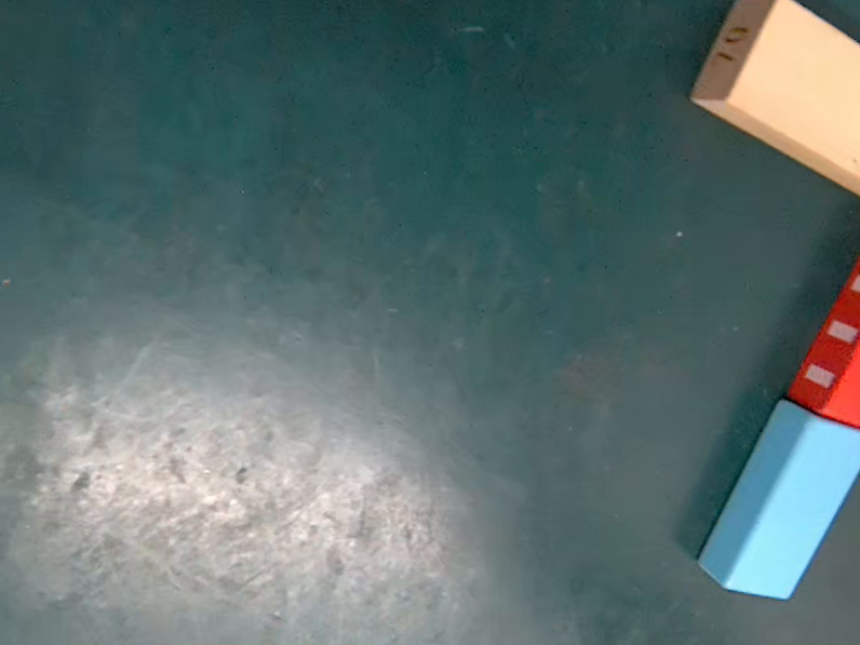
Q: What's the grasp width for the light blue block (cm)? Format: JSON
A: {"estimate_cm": 2.9}
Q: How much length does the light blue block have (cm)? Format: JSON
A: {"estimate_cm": 5.5}
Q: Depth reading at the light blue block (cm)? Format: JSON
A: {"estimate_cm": 21.1}
